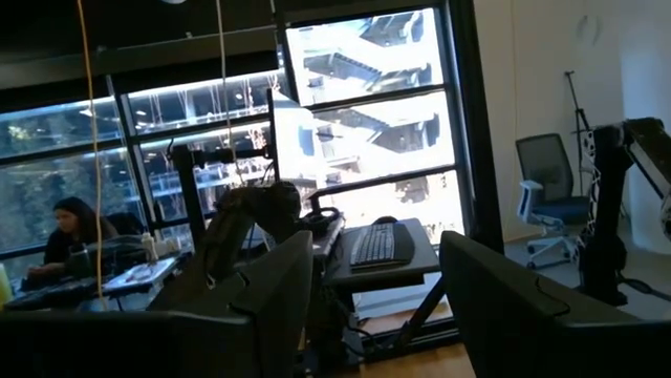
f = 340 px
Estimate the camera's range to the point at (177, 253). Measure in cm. Around 212.0 cm.
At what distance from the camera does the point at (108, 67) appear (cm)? Around 284.5 cm.
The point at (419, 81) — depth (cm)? Around 341.9 cm.
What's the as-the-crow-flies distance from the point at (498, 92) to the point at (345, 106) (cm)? Around 140.8 cm.
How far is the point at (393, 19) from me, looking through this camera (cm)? Around 332.7 cm.
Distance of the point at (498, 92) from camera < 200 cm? Nope.
